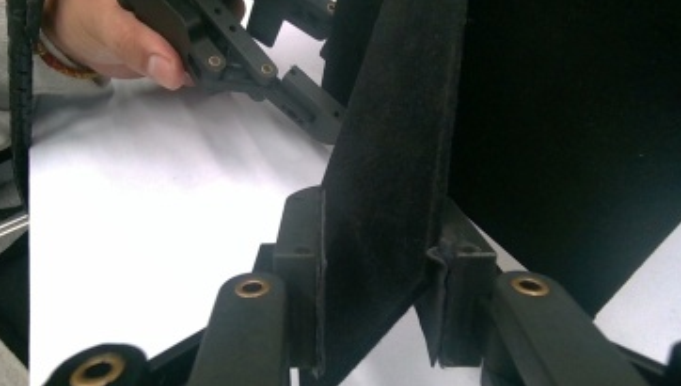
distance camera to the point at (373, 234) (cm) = 9.0
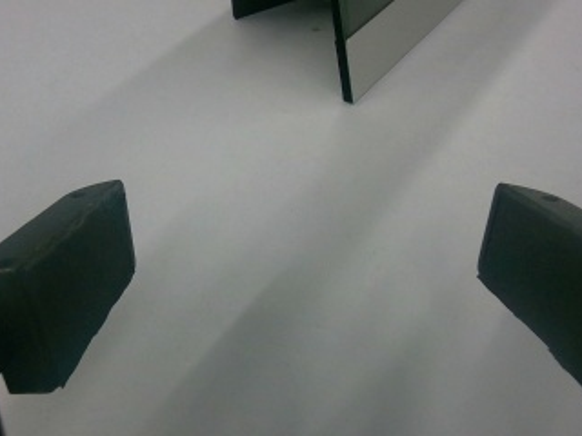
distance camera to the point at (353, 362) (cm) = 11.7
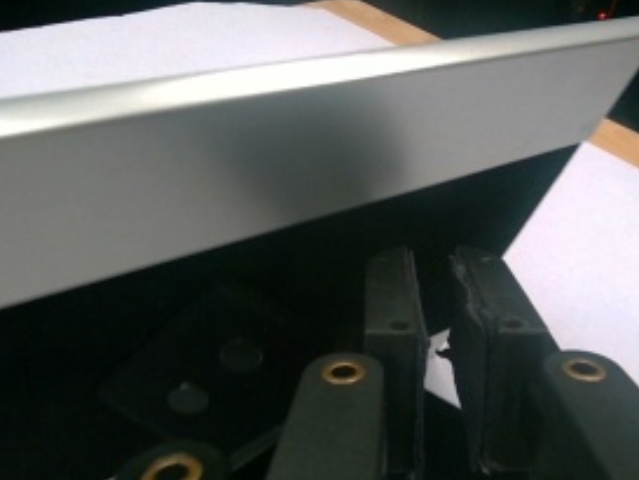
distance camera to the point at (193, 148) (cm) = 8.3
